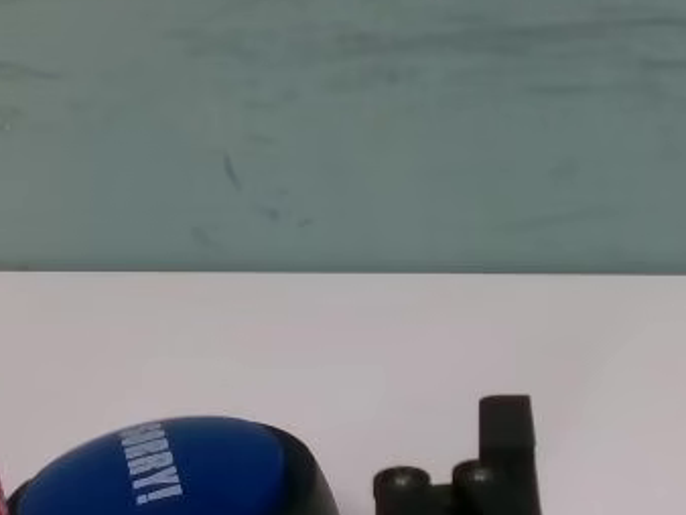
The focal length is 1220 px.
The surface at x=17, y=71 is at a depth of 0.565 metres.
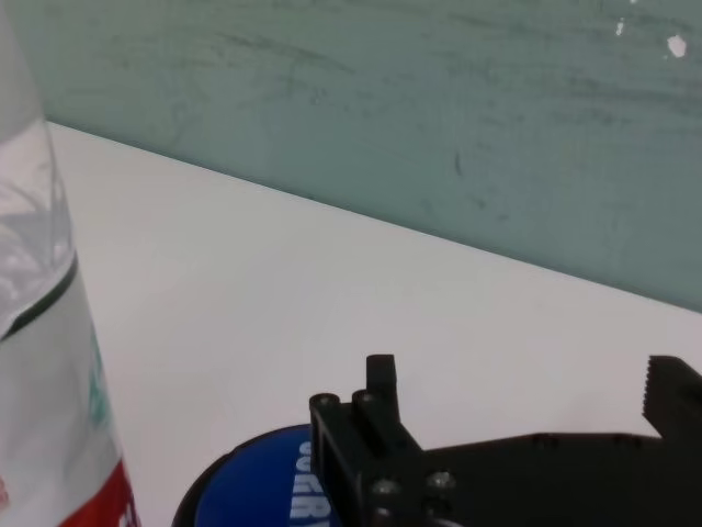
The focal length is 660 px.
The blue dome at x=270, y=482 is at a depth of 0.182 metres.
